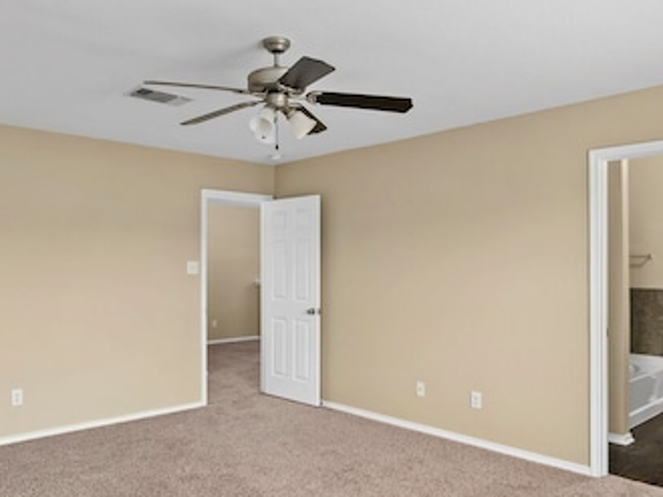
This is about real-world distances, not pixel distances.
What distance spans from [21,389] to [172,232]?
6.07 feet

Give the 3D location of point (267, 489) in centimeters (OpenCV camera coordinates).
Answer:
(-40, 147, 362)

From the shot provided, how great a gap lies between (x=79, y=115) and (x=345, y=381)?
322 cm

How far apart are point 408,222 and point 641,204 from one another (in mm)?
2543

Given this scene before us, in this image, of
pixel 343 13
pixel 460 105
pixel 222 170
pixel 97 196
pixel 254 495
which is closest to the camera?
pixel 343 13

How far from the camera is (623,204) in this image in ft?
16.2

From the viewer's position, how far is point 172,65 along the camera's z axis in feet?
10.6

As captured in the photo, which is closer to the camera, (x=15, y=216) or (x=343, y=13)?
(x=343, y=13)

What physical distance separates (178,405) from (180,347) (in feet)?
1.77

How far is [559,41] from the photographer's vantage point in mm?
3049

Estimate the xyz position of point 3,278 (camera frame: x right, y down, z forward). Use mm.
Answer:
(-2510, 232, 4424)

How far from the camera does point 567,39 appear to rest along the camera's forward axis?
3.03m

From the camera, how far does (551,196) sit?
4285 mm

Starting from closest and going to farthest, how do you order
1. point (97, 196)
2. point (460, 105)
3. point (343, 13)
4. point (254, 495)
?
1. point (343, 13)
2. point (254, 495)
3. point (460, 105)
4. point (97, 196)

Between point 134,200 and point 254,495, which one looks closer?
point 254,495

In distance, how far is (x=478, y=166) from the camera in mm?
4679

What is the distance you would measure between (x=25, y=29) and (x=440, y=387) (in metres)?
3.78

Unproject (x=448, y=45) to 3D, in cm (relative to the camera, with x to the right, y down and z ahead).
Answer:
(56, -100, 307)

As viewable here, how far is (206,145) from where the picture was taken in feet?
17.4

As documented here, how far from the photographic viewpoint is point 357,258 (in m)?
5.56

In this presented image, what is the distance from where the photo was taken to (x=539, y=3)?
2.60 m

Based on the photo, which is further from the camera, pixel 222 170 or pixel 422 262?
pixel 222 170

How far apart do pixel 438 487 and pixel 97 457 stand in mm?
2328
